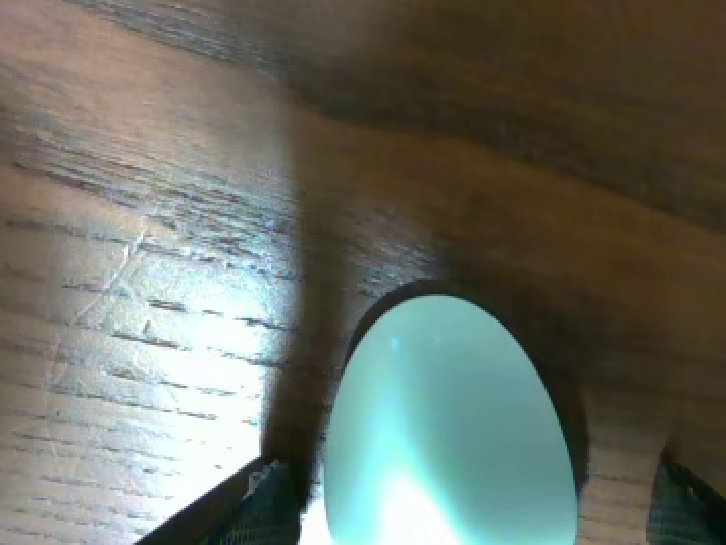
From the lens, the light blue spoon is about 0.083 m away.
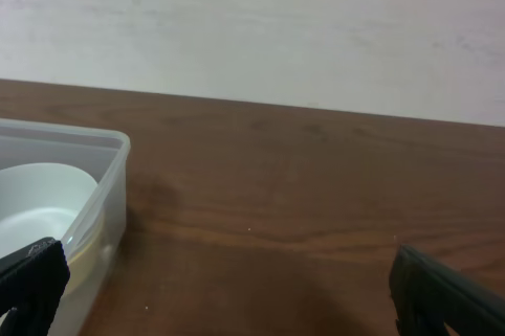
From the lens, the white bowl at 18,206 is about 0.297 m away.
